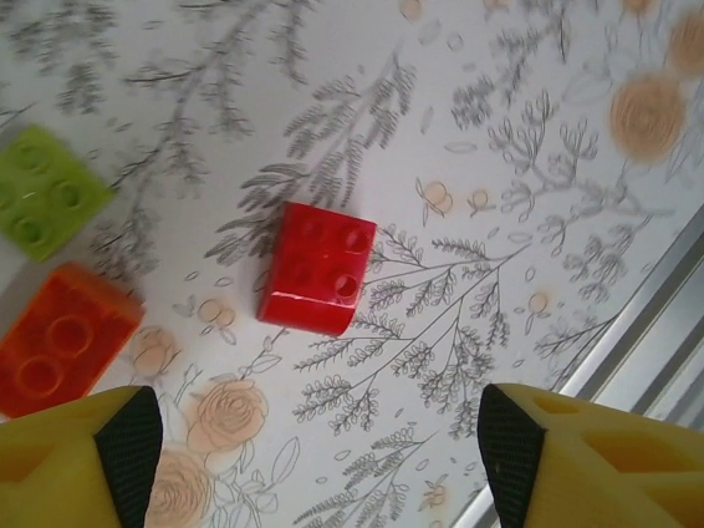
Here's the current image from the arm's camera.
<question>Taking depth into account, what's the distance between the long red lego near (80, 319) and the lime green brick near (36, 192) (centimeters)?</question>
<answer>They're about 4.2 centimeters apart.</answer>
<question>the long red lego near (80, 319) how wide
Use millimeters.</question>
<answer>Approximately 30 millimeters.</answer>
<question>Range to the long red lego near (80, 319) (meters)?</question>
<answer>Maybe 0.154 meters.</answer>
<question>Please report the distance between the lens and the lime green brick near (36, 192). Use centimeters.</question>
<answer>About 15.0 centimeters from the camera.</answer>
